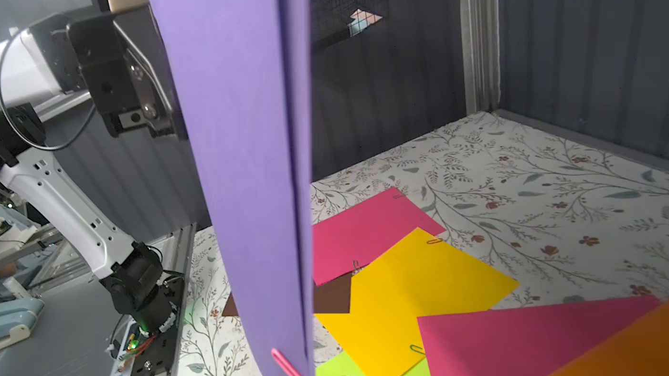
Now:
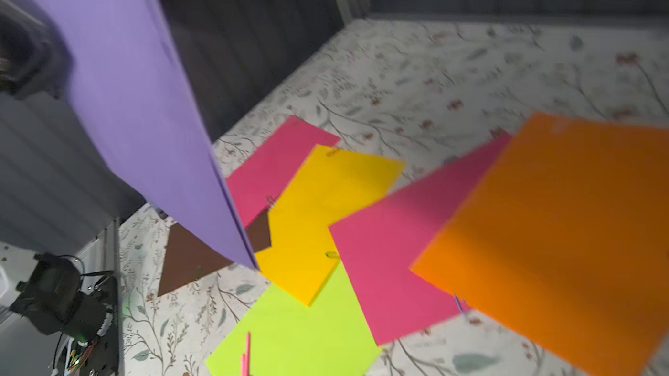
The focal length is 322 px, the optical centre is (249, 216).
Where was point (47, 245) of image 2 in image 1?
[129, 225]
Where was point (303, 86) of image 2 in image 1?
[410, 160]
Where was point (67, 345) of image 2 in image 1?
[126, 326]
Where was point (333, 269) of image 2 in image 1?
[415, 364]
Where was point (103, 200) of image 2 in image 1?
[187, 202]
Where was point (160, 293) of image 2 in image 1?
[225, 313]
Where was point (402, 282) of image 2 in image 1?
out of view
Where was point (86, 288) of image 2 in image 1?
[158, 282]
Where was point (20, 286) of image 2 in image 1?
[114, 266]
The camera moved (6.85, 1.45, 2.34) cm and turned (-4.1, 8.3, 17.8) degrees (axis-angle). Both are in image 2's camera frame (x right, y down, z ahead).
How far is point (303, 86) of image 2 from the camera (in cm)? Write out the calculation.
Same point in image 1: (410, 160)
Lens distortion: small, but non-square pixels can throw off triangulation
Estimated depth ≈ 66.0 cm
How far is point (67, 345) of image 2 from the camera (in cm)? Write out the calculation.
Same point in image 1: (126, 326)
Lens distortion: small, but non-square pixels can throw off triangulation
Estimated depth ≈ 56.0 cm
